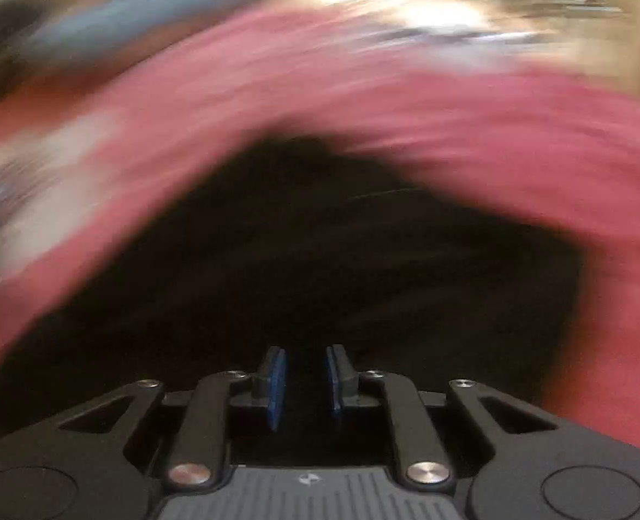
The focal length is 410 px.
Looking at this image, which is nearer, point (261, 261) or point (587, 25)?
point (261, 261)

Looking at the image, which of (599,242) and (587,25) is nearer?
(599,242)

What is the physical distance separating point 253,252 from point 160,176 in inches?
4.16

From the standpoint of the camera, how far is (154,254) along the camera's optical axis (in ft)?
0.654

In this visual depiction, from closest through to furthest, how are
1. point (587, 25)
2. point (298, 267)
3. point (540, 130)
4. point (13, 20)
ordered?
point (298, 267)
point (540, 130)
point (13, 20)
point (587, 25)

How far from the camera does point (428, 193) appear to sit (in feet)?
0.676

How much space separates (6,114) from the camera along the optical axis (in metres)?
0.359

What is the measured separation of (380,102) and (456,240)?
157 millimetres

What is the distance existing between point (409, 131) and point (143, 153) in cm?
19.0

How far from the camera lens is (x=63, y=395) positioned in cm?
14.8

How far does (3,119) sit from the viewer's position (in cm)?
35.0

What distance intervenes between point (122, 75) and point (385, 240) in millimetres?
366

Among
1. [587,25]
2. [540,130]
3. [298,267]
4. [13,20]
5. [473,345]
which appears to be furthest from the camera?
[587,25]

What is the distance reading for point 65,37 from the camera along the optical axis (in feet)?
1.168

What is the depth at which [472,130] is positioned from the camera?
0.265 meters

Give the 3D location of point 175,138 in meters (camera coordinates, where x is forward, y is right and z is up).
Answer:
(0.277, -0.107, 0.090)

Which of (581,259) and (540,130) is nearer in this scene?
(581,259)

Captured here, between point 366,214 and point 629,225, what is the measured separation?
174 millimetres

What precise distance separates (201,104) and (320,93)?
9.7cm

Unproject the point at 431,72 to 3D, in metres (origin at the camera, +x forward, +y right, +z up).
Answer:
(0.327, 0.100, 0.167)

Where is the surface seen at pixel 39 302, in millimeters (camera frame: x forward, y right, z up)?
(187, -157, -24)

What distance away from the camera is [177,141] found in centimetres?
27.3

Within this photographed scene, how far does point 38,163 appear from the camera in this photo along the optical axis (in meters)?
0.279
